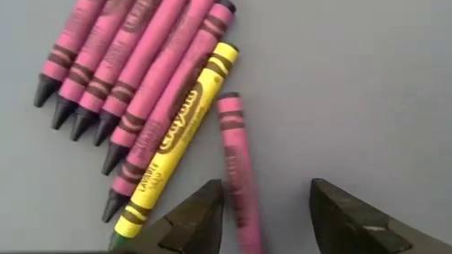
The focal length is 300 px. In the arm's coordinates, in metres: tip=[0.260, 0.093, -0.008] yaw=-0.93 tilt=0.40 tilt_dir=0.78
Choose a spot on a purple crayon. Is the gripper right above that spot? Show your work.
Purple crayon: at (241, 175)
Going straight down, the gripper lands at: (270, 193)
Gap right in the image: about -0.010 m
Gap up in the image: about 0.008 m
Image right, in the arm's axes = (cos(yaw), sin(yaw)) = (cos(-0.93), sin(-0.93)) = (0.598, -0.802)
Image up, in the arm's axes = (-sin(yaw), cos(yaw)) = (0.802, 0.598)
Move = gap right * image right + gap up * image up = -0.010 * (0.598, -0.802) + 0.008 * (0.802, 0.598) = (0.000, 0.013) m
New position = tip + move = (0.260, 0.093) + (0.000, 0.013) = (0.260, 0.106) m
Length of the move = sqrt(0.000^2 + 0.013^2) = 0.013 m
Lined up (within 0.02 m)? 0.013 < 0.02, so yes
